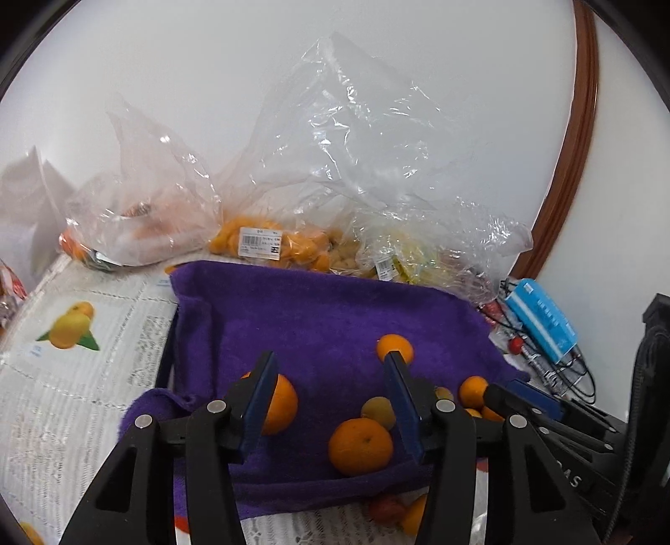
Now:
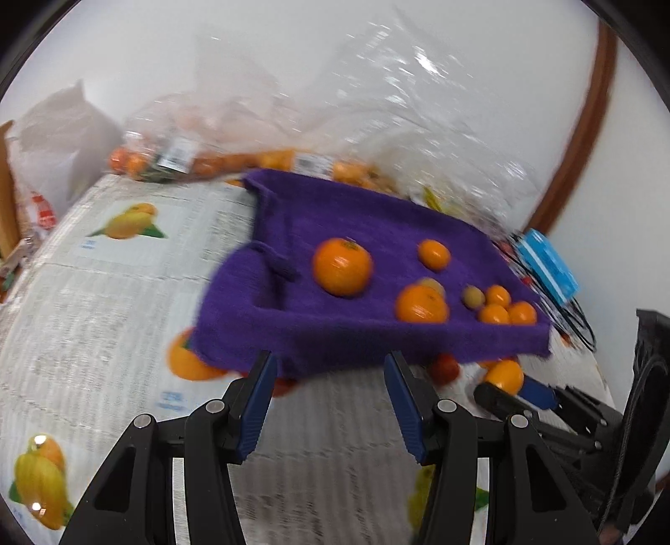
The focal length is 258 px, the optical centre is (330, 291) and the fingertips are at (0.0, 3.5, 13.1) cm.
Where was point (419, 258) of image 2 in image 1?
[377, 355]
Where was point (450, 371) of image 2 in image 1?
[387, 514]
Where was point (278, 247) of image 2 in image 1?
[198, 375]
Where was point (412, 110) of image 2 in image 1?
[342, 182]
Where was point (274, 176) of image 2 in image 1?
[205, 269]
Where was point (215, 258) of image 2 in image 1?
[139, 382]
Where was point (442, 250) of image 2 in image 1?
[405, 345]
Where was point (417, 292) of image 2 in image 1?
[352, 433]
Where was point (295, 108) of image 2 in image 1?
[216, 190]
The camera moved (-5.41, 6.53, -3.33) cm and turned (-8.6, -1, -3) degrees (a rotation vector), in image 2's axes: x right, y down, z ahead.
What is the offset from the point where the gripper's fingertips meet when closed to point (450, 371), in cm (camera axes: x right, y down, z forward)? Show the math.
Match in image 1: (387, 514)
Lens distortion: too large to triangulate
Depth ≈ 16.3 cm
Right of the camera ≈ 8.5 cm
Down from the camera ≈ 5.7 cm
Offset = (right, down, depth) - fingertips = (8.5, 5.7, 16.3) - (0.0, 3.5, 13.1) = (8.5, 2.2, 3.2) cm
Between the fingers? no
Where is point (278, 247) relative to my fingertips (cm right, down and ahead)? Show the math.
Match in image 1: (198, 375)
Lens distortion: too large to triangulate
Depth ≈ 20.5 cm
Right of the camera = (x - centre x) * depth / focal length = (278 - 330) * 20.5 / 258 = -4.1 cm
Down from the camera = (y - centre y) * depth / focal length = (247 - 291) * 20.5 / 258 = -3.5 cm
Offset = (right, down, depth) - fingertips = (-4.1, -3.5, 20.5) - (0.0, 3.5, 13.1) = (-4.1, -7.0, 7.4) cm
Between the fingers? no
